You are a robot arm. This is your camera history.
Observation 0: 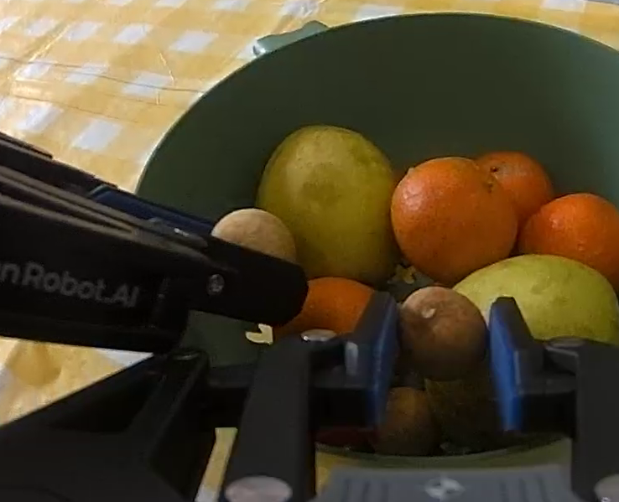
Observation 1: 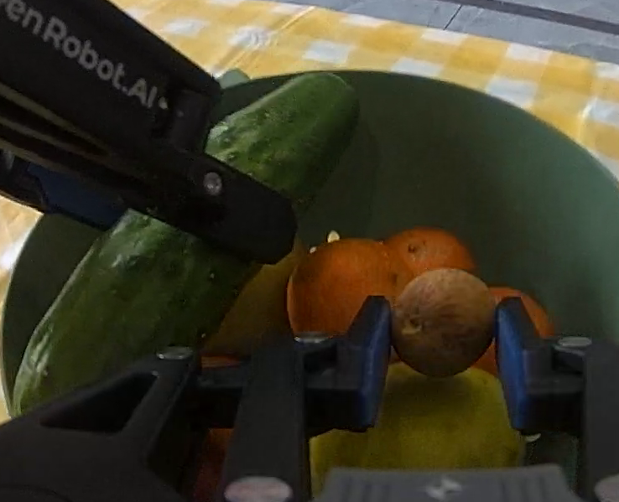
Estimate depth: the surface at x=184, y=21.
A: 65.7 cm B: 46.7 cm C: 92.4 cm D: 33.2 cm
B
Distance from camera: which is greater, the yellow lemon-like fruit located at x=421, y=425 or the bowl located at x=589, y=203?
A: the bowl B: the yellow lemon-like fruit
A
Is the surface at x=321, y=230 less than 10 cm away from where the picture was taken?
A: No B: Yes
A
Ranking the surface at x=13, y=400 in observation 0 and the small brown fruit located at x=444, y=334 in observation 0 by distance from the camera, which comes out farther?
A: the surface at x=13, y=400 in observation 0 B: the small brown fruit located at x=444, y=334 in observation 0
A
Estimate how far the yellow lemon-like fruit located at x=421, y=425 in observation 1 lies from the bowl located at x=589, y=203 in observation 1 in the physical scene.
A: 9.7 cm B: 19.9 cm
A
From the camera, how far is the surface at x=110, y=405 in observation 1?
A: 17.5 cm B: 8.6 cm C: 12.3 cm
B
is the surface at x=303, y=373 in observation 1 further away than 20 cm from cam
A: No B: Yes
A
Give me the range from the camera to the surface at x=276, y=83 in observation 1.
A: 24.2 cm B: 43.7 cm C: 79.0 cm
A
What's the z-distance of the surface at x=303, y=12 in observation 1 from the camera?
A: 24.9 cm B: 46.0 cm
B
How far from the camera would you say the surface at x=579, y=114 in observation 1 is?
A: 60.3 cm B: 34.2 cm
B
